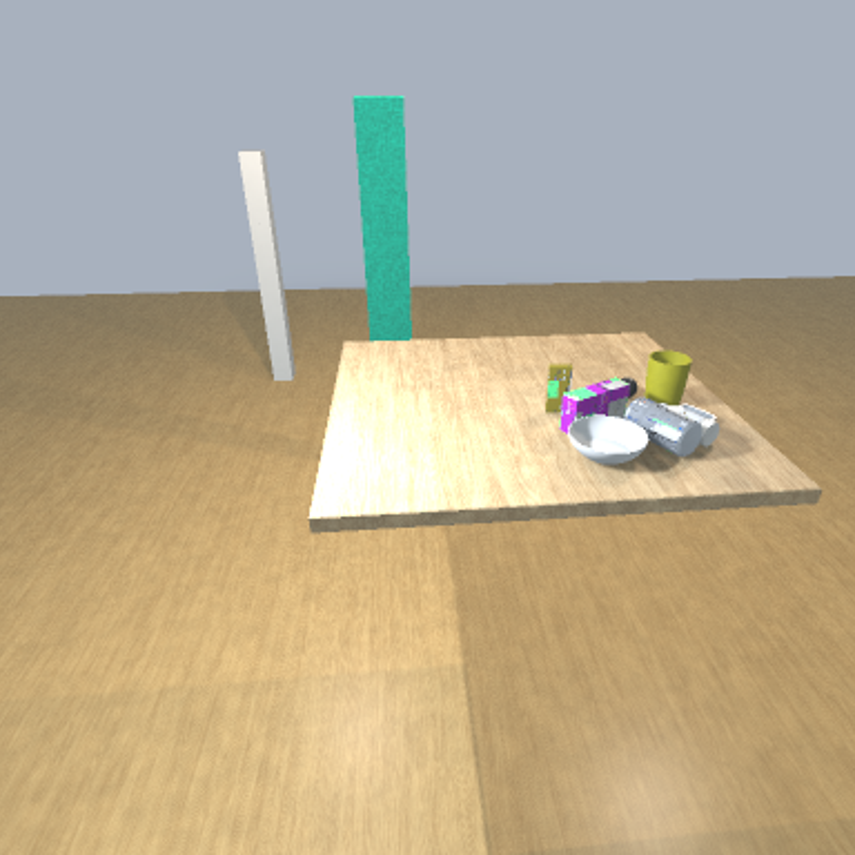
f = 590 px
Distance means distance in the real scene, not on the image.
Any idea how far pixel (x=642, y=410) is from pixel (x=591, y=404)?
89 mm.
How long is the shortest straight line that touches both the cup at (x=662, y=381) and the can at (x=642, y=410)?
70 mm.
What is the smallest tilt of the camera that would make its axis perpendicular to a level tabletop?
61°.
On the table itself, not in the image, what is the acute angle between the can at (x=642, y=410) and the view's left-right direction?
59°.
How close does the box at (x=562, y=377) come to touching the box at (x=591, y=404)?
41 mm.
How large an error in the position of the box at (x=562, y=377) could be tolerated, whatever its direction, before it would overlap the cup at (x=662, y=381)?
160 mm.
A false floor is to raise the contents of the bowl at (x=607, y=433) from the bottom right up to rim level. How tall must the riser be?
34 mm.
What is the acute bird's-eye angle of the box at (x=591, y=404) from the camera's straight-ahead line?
60°.
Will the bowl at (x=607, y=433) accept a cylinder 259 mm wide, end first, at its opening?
No.
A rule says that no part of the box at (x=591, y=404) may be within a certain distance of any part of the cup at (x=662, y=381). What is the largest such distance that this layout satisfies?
75 mm.
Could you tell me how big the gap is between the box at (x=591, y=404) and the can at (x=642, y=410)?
34 mm.
